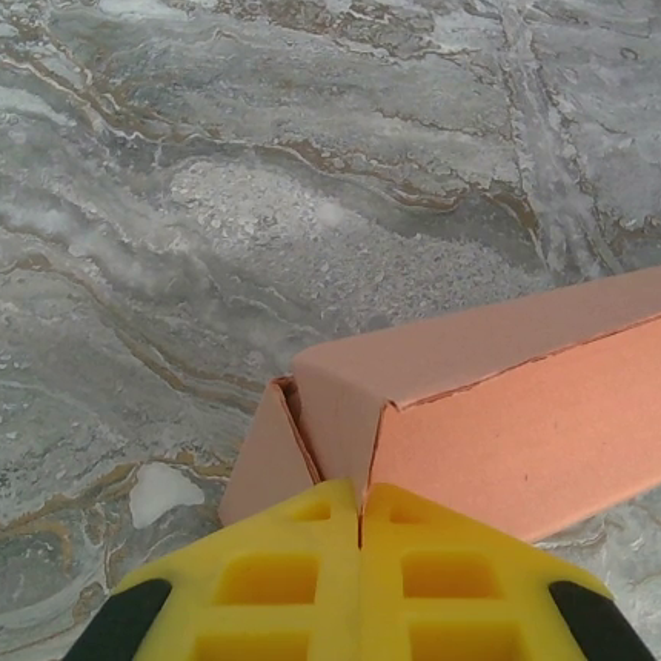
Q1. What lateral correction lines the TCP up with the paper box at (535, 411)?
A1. right by 3.7 cm

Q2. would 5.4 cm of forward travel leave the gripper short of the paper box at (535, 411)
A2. no

